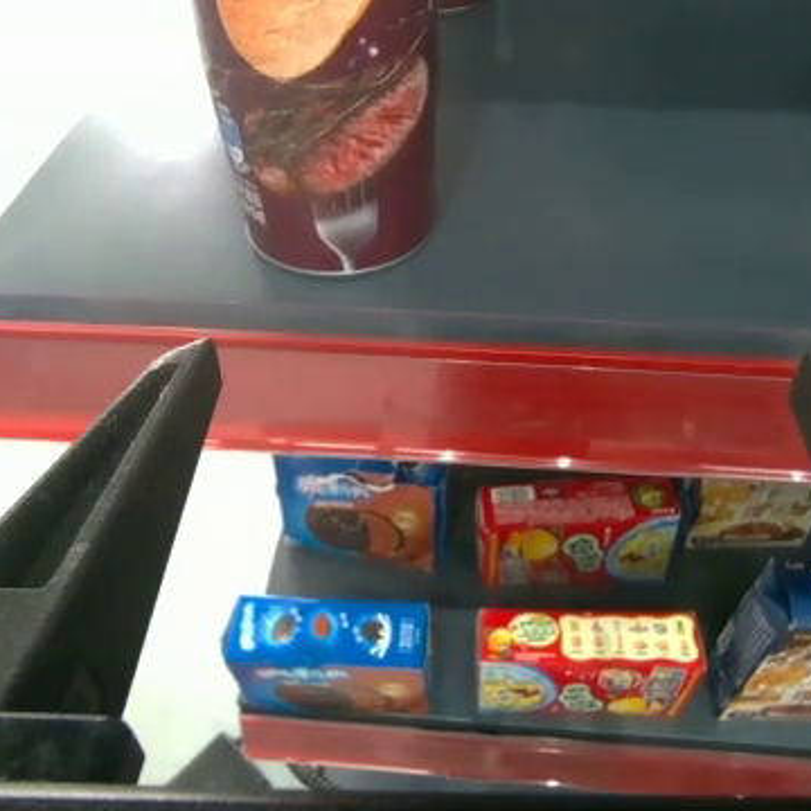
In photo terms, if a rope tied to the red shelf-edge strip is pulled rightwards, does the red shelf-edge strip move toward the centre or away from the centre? away from the centre
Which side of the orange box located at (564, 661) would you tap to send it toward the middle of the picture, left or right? right
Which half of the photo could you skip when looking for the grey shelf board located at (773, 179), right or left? left
